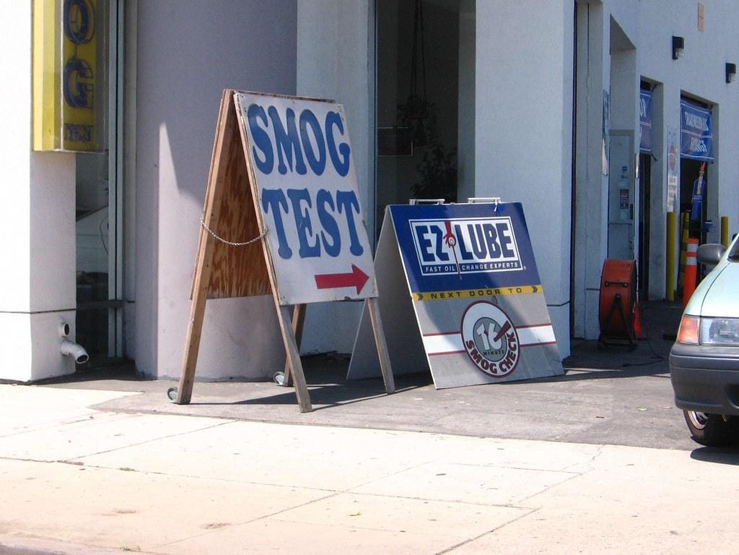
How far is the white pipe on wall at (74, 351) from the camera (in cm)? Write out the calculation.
Endpoints: (60, 343), (88, 360)
Actual size ≈ 29.6 cm
Apparent size = √((88 - 60)² + (360 - 343)²) = 33 px
Focal length ≈ 1120 px
Depth = focal length · actual size / apparent size = 1120 · 29.6 / 33 = 1004.6 cm
